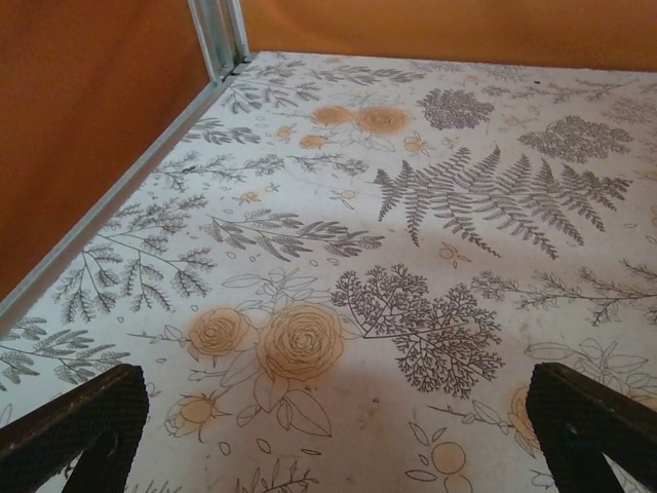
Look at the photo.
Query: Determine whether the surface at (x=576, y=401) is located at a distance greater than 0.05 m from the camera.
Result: yep
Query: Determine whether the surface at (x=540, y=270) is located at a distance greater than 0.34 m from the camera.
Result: nope
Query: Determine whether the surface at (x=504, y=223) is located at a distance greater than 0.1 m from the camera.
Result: yep
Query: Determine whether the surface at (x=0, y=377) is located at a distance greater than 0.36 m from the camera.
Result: nope
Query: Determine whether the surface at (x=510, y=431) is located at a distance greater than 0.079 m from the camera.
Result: yep
